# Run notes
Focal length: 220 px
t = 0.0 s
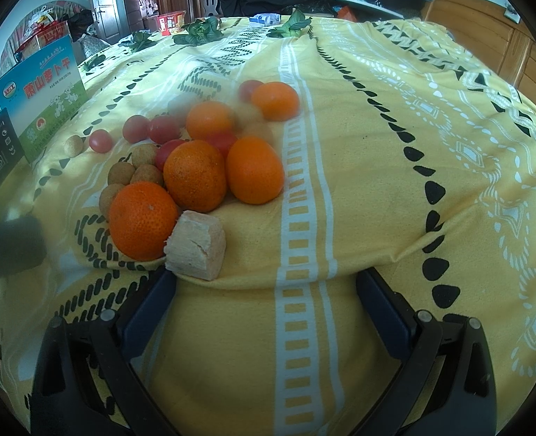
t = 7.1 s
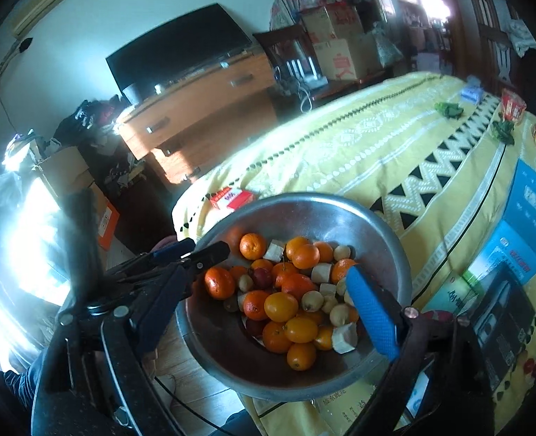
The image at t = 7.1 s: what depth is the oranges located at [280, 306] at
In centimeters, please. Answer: The oranges located at [280, 306] sits about 22.1 cm away.
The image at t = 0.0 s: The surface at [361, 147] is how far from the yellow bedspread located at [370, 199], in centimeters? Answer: Roughly 4.3 cm in a straight line.
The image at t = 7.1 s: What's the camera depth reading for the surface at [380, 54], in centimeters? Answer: I'd estimate 117.8 cm.
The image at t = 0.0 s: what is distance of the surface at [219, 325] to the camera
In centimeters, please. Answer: Depth: 7.9 cm.
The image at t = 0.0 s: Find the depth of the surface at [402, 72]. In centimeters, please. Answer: 26.8 cm, roughly.
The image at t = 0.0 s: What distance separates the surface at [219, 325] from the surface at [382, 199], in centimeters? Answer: approx 10.3 cm
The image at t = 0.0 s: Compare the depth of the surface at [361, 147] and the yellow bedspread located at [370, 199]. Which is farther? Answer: The surface at [361, 147], it's more distant.
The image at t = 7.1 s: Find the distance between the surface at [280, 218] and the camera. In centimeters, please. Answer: 33.5 cm.
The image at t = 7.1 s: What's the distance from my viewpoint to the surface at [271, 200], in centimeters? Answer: I'd say 33.1 cm.
